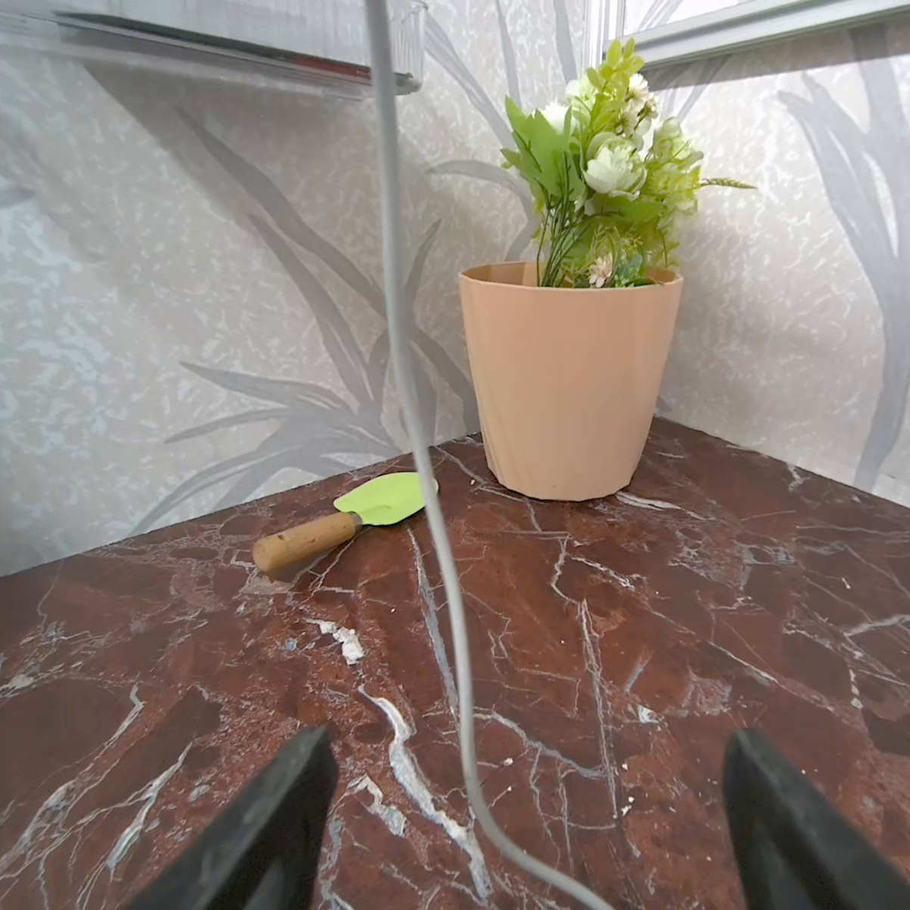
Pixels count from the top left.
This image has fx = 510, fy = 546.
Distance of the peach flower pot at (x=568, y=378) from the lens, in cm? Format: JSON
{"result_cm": 40.7}

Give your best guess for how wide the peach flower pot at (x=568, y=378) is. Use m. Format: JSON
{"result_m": 0.164}

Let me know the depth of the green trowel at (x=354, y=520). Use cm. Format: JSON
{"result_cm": 42.2}

